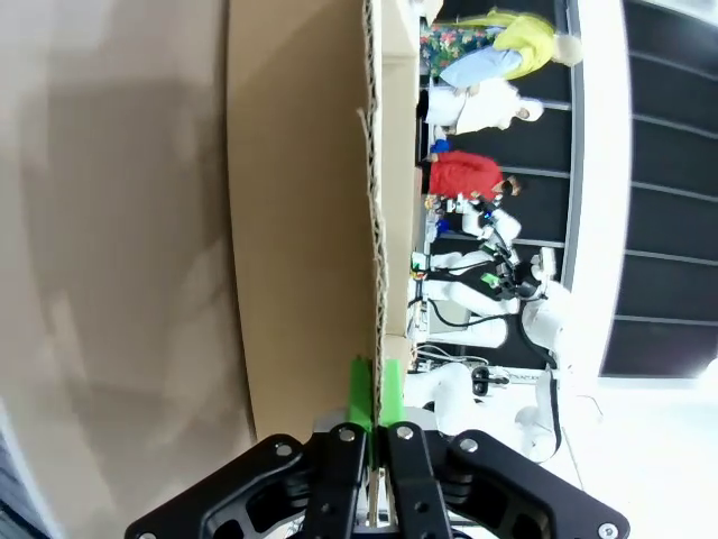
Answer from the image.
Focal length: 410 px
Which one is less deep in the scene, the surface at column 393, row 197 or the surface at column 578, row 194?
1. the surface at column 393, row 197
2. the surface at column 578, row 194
1.
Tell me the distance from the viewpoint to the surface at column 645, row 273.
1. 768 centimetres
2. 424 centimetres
2.
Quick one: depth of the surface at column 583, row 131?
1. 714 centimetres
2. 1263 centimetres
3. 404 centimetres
3.
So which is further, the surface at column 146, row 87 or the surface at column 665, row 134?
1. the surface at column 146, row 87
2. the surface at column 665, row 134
2.
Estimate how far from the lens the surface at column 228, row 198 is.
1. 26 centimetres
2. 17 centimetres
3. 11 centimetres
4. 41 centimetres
1.
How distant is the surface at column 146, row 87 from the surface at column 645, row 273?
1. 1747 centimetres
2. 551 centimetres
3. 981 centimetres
2.
